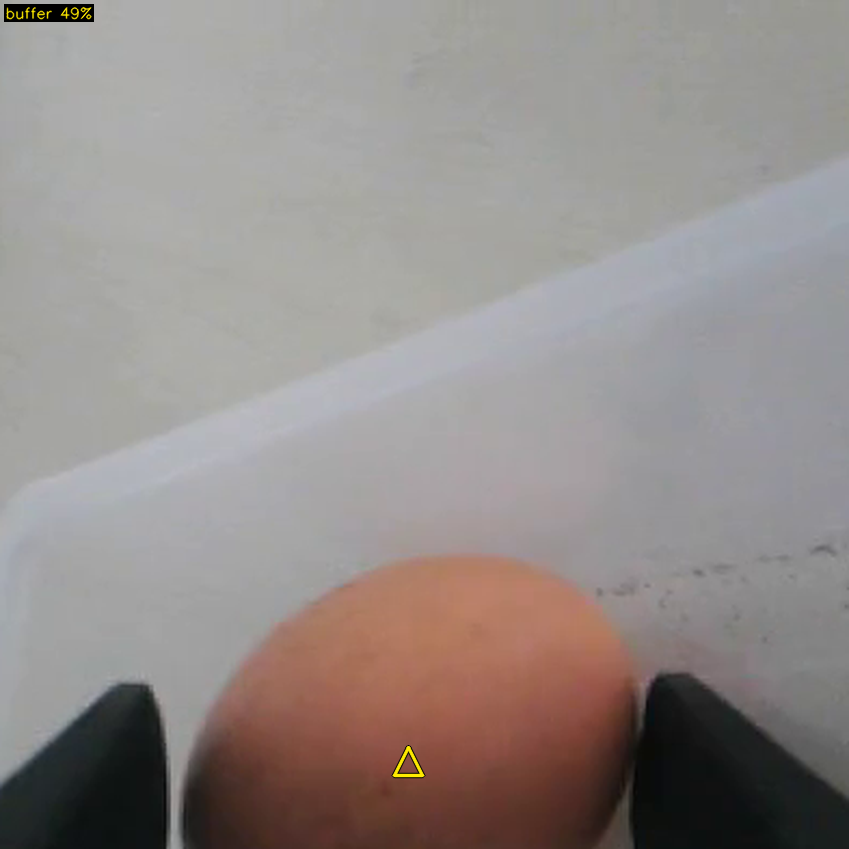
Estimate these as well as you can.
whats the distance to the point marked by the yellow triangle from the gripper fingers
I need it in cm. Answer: Around 2.0 centimeters
